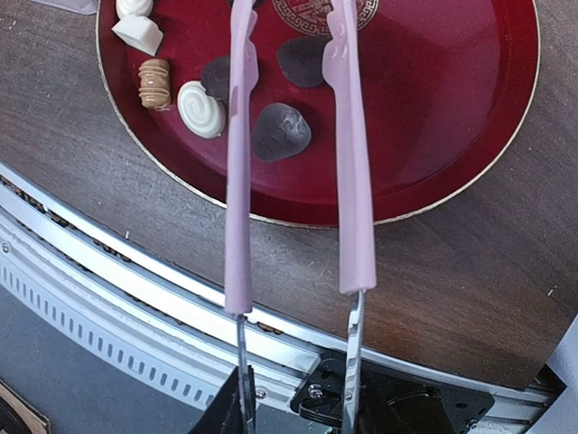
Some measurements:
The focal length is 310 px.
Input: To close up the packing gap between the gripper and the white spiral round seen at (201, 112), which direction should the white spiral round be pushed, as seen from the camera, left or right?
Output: right
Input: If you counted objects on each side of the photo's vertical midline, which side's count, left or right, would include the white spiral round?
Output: left
